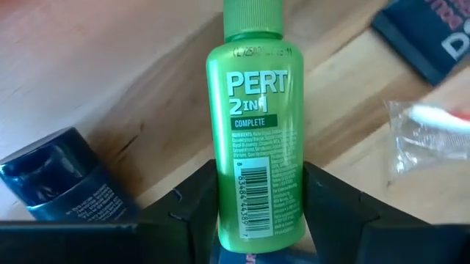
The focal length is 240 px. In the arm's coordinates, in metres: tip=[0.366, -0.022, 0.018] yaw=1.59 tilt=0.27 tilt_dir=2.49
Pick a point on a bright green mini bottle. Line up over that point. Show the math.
Bright green mini bottle: at (255, 125)
Going straight down, the gripper lands at: (258, 175)
Offset right in the picture ≈ -0.008 m
Offset up in the picture ≈ 0.025 m
Picture right, in the arm's axes = (cos(yaw), sin(yaw)) = (cos(1.59), sin(1.59)) = (-0.019, 1.000)
Picture up, in the arm's axes = (-sin(yaw), cos(yaw)) = (-1.000, -0.019)
Move = offset right × picture right + offset up × picture up = -0.008 × (-0.019, 1.000) + 0.025 × (-1.000, -0.019) = (-0.025, -0.008) m
Goal = tip + move = (0.366, -0.022) + (-0.025, -0.008) = (0.341, -0.030) m
Distance to move = √((-0.025)² + (-0.008)²) = 0.026 m
Already lined up (within 0.02 m)? 0.026 ≥ 0.02, so no
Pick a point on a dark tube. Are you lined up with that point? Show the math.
Dark tube: at (59, 172)
Going straight down, the gripper lands at: (258, 175)
Offset right in the picture ≈ -0.075 m
Offset up in the picture ≈ 0.009 m
Picture right, in the arm's axes = (cos(yaw), sin(yaw)) = (cos(1.59), sin(1.59)) = (-0.019, 1.000)
Picture up, in the arm's axes = (-sin(yaw), cos(yaw)) = (-1.000, -0.019)
Move = offset right × picture right + offset up × picture up = -0.075 × (-0.019, 1.000) + 0.009 × (-1.000, -0.019) = (-0.008, -0.075) m
Goal = tip + move = (0.366, -0.022) + (-0.008, -0.075) = (0.358, -0.097) m
Distance to move = √((-0.008)² + (-0.075)²) = 0.075 m
Lined up (within 0.02 m)? 0.075 ≥ 0.02, so no
